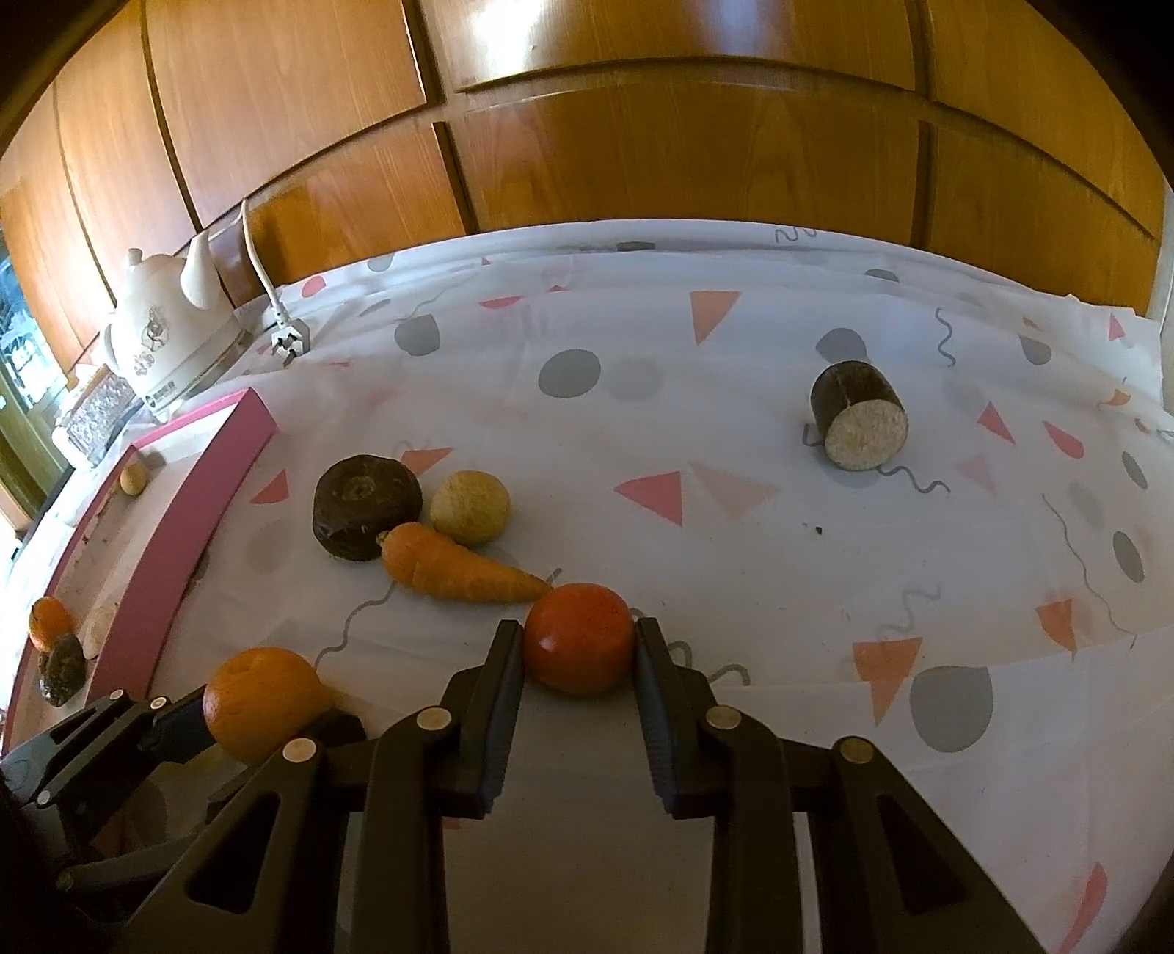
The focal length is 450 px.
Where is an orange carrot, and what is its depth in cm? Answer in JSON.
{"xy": [422, 558], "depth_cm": 13.0}
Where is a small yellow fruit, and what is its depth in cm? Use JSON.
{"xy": [470, 505], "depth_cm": 14.0}
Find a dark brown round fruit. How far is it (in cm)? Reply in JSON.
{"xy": [365, 494], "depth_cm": 14.6}
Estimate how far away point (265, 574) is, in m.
0.152
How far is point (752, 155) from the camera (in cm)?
23.7
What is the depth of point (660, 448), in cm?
16.8
